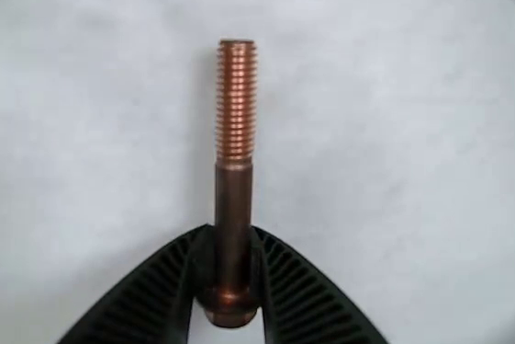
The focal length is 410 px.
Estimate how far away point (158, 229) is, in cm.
13.2
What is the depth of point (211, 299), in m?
0.120
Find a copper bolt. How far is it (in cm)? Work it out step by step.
Pixel: (234, 310)
Edges: (230, 327), (243, 40)
Apparent size = sqrt((243 - 230)**2 + (327 - 40)**2) = 287 px
True size ~ 7.9 cm
Distance from the camera = focal length * true size / apparent size = 410 * 7.9 / 287 = 11.3 cm
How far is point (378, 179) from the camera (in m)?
0.146
